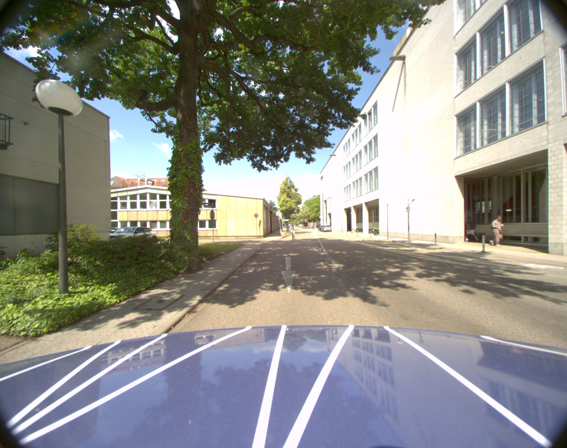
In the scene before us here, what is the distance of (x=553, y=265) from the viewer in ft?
23.4

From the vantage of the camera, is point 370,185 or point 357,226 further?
point 357,226

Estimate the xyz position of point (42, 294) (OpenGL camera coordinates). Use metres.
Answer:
(-4.29, -1.22, -3.53)

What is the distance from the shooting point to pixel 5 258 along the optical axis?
673cm

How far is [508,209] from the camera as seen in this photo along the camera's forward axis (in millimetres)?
13921

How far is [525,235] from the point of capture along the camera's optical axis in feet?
39.1

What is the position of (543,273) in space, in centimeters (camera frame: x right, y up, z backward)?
(801, -145, -616)

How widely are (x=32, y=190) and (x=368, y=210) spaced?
31.7m

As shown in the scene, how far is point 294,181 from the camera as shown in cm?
3954

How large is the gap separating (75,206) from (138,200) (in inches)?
664

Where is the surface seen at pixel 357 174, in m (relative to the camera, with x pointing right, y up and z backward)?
(11.95, 8.40, -32.48)

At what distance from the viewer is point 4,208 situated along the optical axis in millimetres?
7455

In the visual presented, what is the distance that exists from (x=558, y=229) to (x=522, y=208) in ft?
15.1

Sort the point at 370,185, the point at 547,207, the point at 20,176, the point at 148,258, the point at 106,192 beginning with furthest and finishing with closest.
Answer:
1. the point at 370,185
2. the point at 106,192
3. the point at 547,207
4. the point at 20,176
5. the point at 148,258

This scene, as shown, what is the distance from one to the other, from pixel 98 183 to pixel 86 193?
95 cm

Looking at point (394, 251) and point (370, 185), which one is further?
point (370, 185)

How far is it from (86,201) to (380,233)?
1050 inches

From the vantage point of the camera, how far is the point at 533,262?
25.1 feet

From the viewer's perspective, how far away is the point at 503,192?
13866 millimetres

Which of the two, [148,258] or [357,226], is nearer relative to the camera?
[148,258]

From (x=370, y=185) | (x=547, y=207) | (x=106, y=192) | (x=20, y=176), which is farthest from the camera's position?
(x=370, y=185)

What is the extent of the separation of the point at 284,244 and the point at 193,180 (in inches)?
442

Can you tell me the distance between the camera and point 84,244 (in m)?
7.01
